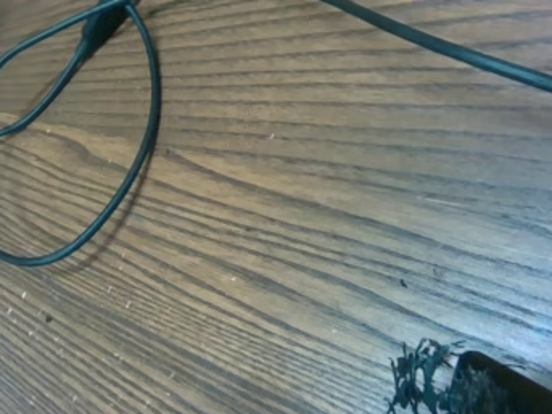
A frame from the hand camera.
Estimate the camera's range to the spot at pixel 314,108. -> About 19.8 centimetres.
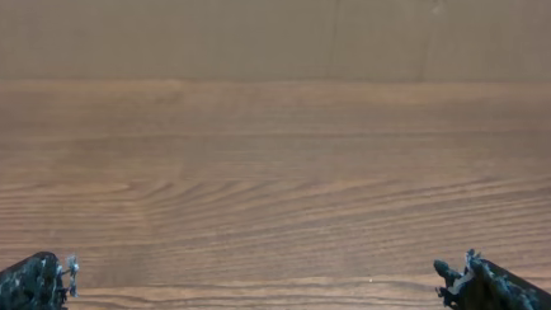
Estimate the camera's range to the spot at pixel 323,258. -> About 32.9 centimetres.
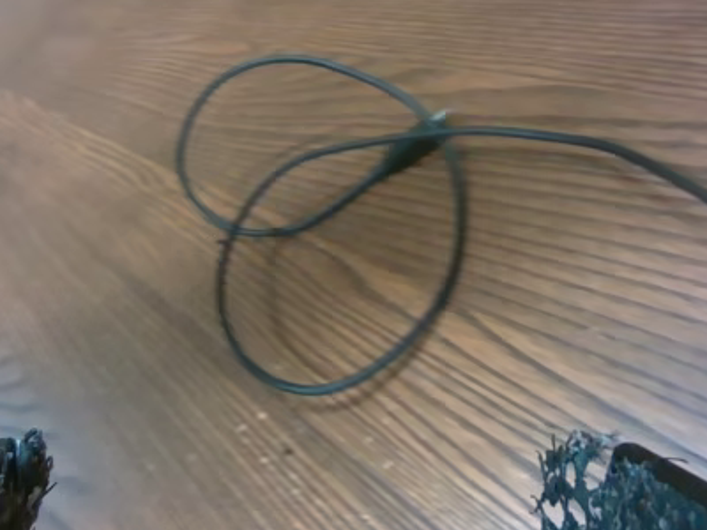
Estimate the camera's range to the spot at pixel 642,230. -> About 21.6 centimetres.
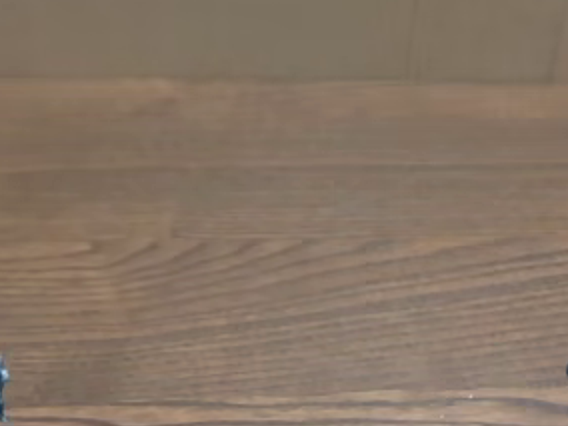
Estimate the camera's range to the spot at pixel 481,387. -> About 31.5 centimetres.
